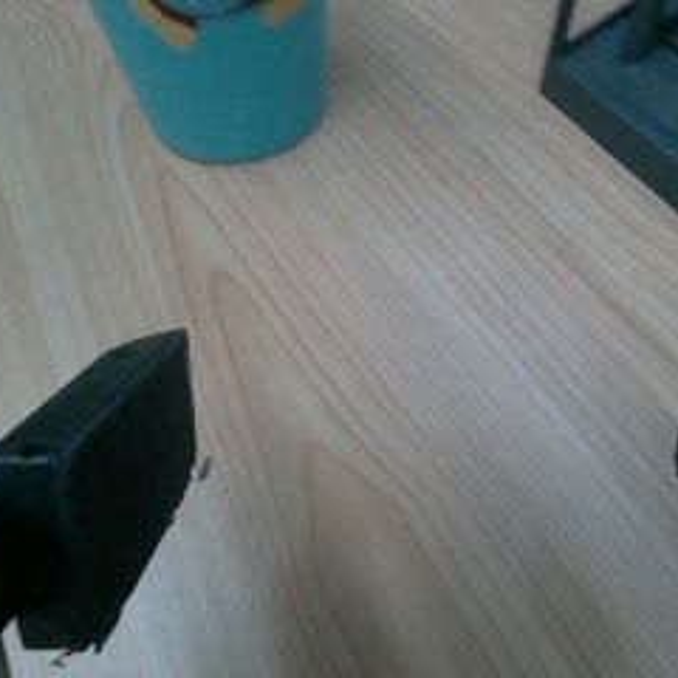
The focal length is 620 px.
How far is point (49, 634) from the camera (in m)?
0.06
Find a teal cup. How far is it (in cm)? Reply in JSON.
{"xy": [218, 57], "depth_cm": 16.0}
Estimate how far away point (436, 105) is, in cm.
21.0
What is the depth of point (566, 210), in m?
0.18
